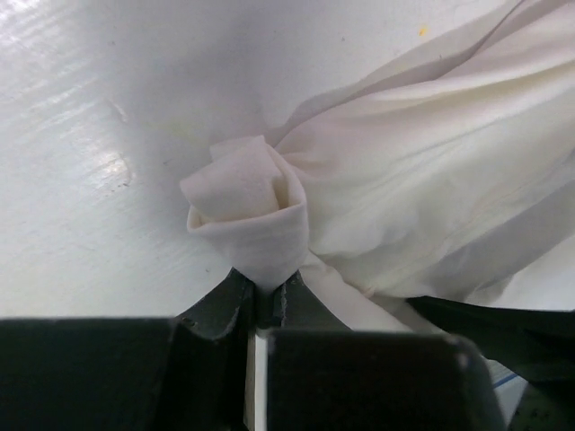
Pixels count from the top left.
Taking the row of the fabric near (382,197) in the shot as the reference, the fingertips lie below it.
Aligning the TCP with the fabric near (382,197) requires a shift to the right.
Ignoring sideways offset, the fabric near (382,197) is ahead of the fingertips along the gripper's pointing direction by 2.4 cm.
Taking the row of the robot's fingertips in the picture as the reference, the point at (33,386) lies below it.
